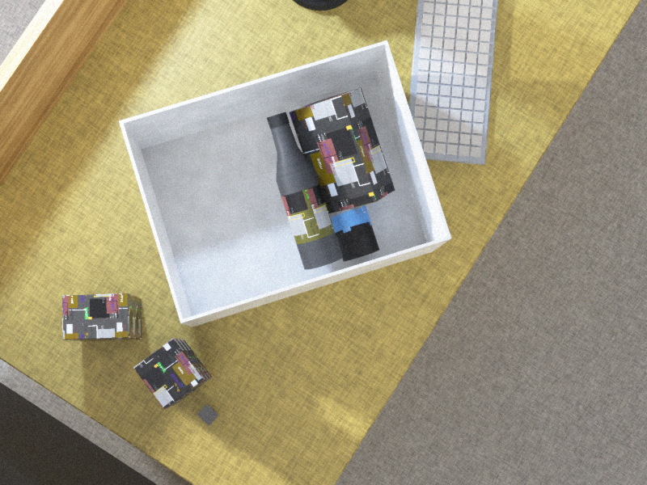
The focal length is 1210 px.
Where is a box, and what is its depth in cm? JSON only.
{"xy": [343, 150], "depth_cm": 176.7}
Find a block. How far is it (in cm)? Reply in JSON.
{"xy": [208, 414], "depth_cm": 187.8}
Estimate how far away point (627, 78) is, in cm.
290.8
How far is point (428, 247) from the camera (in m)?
1.764
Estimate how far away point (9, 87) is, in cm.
168.3
